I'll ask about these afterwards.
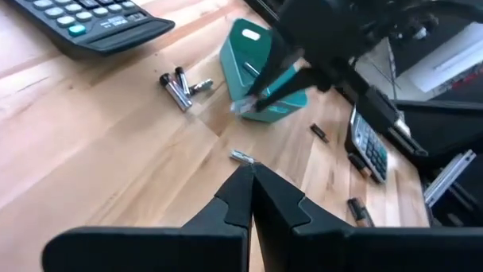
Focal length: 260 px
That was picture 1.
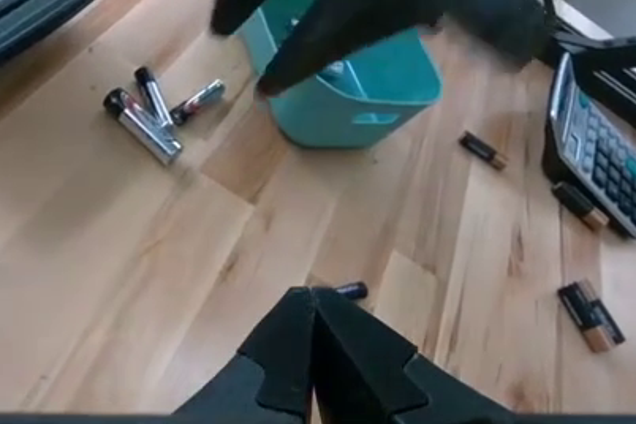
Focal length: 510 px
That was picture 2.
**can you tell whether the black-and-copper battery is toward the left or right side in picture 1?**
left

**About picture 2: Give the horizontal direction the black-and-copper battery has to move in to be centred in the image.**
left

